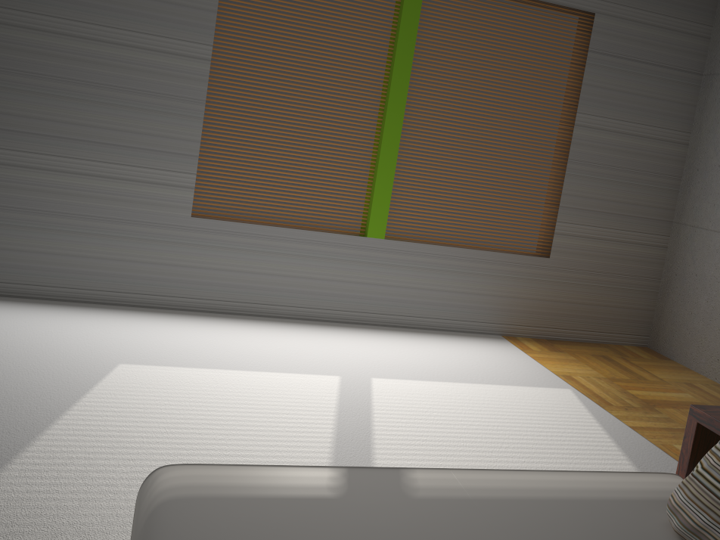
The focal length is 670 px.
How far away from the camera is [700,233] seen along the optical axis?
5268 mm

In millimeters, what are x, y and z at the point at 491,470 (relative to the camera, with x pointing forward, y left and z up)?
(1901, -363, -552)

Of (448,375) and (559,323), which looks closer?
(448,375)

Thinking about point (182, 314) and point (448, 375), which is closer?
point (448, 375)

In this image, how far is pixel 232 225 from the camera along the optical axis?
467 cm

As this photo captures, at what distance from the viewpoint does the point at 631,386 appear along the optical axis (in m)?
4.61

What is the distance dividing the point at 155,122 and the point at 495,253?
8.84 feet

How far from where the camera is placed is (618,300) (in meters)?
5.60

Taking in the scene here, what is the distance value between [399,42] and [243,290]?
6.87 ft

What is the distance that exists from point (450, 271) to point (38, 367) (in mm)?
2934

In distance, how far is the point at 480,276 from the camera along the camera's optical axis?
524 centimetres

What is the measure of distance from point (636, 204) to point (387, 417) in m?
3.17

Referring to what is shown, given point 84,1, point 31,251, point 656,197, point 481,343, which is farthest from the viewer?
point 656,197

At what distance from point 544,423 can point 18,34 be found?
3.90m

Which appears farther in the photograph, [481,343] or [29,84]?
[481,343]

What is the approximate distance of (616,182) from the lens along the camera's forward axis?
5.35 m

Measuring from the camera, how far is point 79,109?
168 inches

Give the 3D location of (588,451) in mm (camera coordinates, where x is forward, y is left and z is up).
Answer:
(3442, -1148, -907)

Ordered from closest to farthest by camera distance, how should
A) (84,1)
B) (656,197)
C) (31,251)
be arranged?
(84,1), (31,251), (656,197)

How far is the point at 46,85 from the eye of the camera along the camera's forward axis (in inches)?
164

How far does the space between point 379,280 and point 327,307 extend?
1.42ft

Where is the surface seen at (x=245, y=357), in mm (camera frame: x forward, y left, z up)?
(4005, 676, -511)

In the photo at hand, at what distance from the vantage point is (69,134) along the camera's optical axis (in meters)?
4.28
